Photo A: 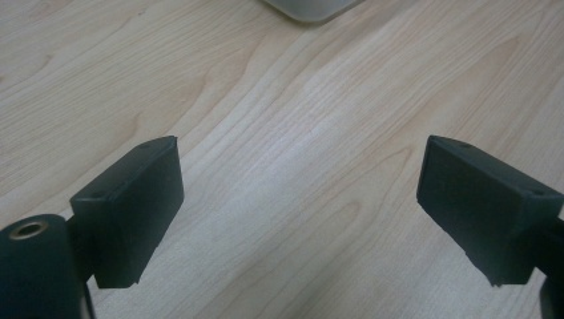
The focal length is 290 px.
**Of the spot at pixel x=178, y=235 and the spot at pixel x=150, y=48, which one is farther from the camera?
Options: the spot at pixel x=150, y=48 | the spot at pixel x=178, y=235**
the spot at pixel x=150, y=48

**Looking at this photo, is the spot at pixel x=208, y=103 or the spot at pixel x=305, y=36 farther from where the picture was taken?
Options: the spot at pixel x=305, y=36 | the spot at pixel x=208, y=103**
the spot at pixel x=305, y=36

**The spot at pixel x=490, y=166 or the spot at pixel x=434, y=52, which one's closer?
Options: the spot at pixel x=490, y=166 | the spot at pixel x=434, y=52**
the spot at pixel x=490, y=166

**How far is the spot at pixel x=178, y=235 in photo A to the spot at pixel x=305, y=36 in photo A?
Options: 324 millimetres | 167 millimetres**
167 millimetres

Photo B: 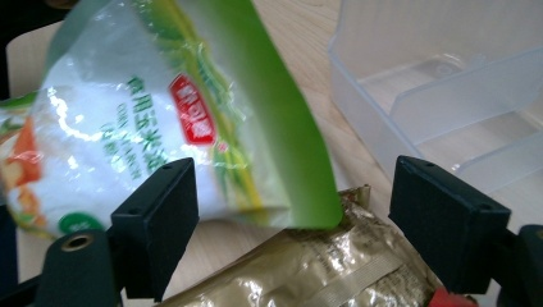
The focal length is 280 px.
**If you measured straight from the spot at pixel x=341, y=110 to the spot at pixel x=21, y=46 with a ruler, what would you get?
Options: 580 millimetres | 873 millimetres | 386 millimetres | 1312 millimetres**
386 millimetres

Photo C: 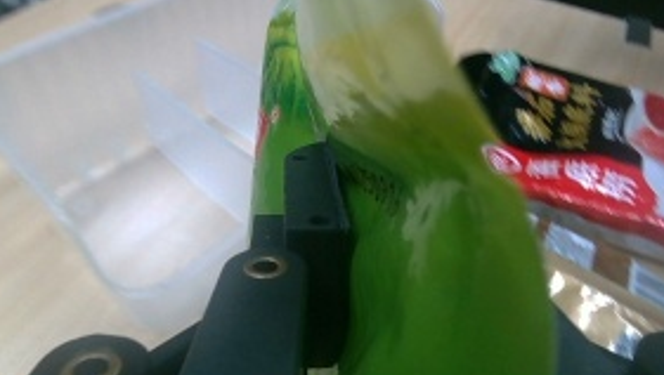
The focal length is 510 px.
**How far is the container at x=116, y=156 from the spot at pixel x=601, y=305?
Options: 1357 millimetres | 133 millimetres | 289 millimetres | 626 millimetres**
289 millimetres

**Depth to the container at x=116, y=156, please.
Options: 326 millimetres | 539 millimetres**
326 millimetres

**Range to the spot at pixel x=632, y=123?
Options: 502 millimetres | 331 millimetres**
331 millimetres

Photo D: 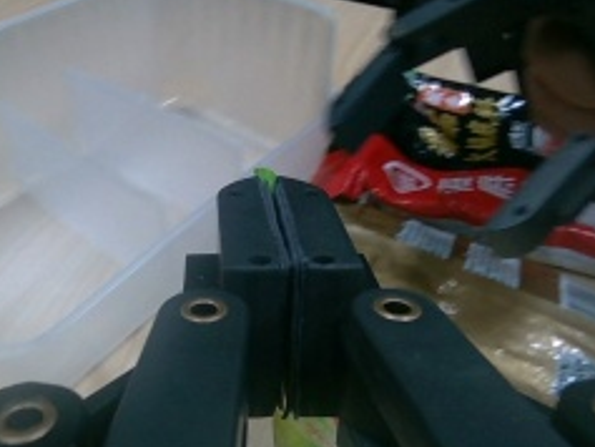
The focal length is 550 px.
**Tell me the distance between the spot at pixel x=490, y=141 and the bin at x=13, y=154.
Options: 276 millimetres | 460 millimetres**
276 millimetres

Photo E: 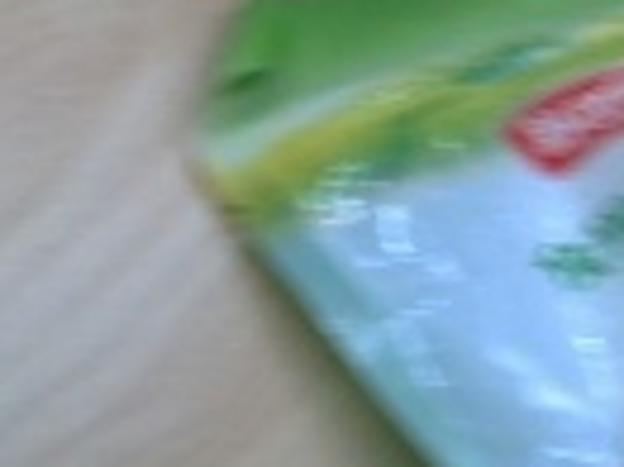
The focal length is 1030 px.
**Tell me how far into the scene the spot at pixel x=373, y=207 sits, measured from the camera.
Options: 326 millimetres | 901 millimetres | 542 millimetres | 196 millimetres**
196 millimetres

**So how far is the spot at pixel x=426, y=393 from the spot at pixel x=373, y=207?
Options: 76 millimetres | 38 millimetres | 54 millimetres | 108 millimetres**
38 millimetres

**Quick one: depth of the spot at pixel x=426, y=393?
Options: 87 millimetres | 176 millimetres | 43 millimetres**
176 millimetres

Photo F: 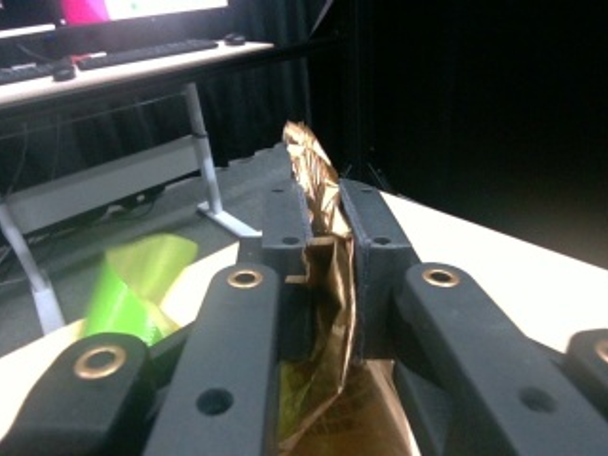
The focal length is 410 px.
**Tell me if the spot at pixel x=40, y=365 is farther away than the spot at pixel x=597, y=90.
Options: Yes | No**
No

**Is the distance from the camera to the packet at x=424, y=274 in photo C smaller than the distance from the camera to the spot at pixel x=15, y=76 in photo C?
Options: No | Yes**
Yes

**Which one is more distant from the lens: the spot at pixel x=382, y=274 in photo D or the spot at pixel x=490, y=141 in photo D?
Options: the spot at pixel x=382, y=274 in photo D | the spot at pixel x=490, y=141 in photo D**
the spot at pixel x=490, y=141 in photo D

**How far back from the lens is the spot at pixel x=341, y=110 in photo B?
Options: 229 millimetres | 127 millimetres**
229 millimetres

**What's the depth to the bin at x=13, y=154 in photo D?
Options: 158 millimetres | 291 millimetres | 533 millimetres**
291 millimetres

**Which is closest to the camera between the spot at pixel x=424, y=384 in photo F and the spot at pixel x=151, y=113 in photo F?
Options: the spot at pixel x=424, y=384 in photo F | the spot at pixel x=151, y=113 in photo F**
the spot at pixel x=424, y=384 in photo F

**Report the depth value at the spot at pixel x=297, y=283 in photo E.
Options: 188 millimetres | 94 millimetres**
188 millimetres

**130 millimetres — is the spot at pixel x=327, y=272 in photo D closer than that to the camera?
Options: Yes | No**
Yes

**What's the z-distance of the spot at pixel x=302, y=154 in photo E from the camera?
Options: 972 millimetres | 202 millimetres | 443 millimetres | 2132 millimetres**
202 millimetres

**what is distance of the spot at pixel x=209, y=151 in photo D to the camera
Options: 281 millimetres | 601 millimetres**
281 millimetres

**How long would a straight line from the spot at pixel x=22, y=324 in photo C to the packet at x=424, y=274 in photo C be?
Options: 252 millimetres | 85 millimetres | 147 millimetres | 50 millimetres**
252 millimetres

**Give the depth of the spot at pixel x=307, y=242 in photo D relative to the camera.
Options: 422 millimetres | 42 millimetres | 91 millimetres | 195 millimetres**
91 millimetres

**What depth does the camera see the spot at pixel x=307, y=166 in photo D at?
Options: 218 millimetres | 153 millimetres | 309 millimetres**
309 millimetres

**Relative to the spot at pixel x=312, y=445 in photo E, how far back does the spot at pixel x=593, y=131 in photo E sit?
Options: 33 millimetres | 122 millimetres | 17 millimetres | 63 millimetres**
33 millimetres

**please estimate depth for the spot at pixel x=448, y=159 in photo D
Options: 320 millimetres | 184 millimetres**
320 millimetres

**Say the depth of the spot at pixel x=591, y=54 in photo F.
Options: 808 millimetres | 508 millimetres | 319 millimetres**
808 millimetres

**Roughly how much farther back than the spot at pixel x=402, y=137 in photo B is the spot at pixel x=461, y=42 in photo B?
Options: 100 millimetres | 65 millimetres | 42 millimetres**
100 millimetres

